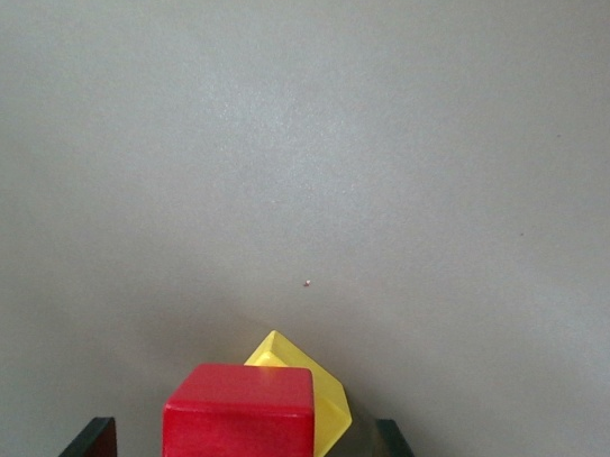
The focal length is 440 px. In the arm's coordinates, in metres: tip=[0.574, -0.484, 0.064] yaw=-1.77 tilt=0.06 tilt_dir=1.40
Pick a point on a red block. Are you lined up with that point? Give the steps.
Red block: pixel (238, 446)
Spot straight below the gripper: (245, 428)
Error right in the image ≈ 0.001 m
Error up in the image ≈ 0.006 m, after correcting for the viewing angle (in raw pixels, the point is below the landing spot)
Image right, in the arm's axes = (cos(yaw), sin(yaw)) = (cos(-1.77), sin(-1.77)) = (-0.198, -0.980)
Image up, in the arm's axes = (-sin(yaw), cos(yaw)) = (0.980, -0.198)
Move = error right × image right + error up × image up = 0.001 × (-0.198, -0.980) + 0.006 × (0.980, -0.198) = (0.006, -0.002) m
Goal = tip + move = (0.574, -0.484) + (0.006, -0.002) = (0.580, -0.486) m
Distance to move = √(0.006² + (-0.002)²) = 0.006 m
Lined up (within 0.02 m)? 0.006 < 0.02, so yes
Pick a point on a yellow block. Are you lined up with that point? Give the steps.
Yellow block: pixel (330, 411)
Spot straight below the gripper: (245, 428)
Error right in the image ≈ 0.034 m
Error up in the image ≈ -0.005 m, after correcting for the viewing angle (in raw pixels, the point is above the landing spot)
Image right, in the arm's axes = (cos(yaw), sin(yaw)) = (cos(-1.77), sin(-1.77)) = (-0.198, -0.980)
Image up, in the arm's axes = (-sin(yaw), cos(yaw)) = (0.980, -0.198)
Move = error right × image right + error up × image up = 0.034 × (-0.198, -0.980) + (-0.005) × (0.980, -0.198) = (-0.012, -0.032) m
Goal = tip + move = (0.574, -0.484) + (-0.012, -0.032) = (0.562, -0.516) m
Distance to move = √((-0.012)² + (-0.032)²) = 0.034 m
Lined up (within 0.02 m)? 0.034 ≥ 0.02, so no
